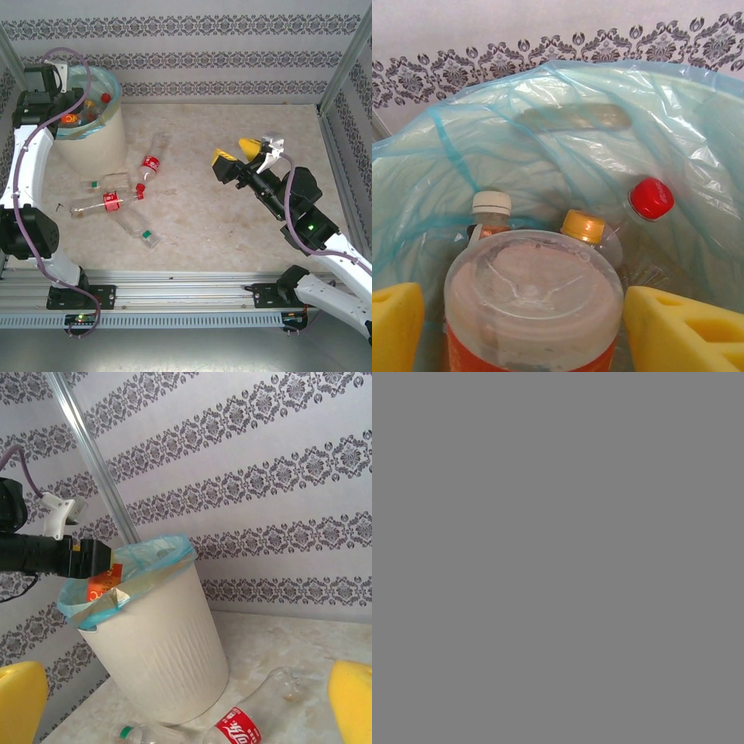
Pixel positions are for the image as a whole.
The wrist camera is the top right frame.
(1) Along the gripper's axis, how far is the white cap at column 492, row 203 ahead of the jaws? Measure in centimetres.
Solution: around 14.3 cm
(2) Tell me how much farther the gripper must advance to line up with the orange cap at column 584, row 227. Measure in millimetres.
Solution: around 123 mm
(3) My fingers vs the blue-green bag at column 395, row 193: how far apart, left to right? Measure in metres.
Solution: 0.081 m to the left
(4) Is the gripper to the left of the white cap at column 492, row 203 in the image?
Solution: no
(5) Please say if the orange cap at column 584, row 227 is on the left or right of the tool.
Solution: right
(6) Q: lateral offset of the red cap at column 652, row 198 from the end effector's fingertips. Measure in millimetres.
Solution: 97 mm to the right
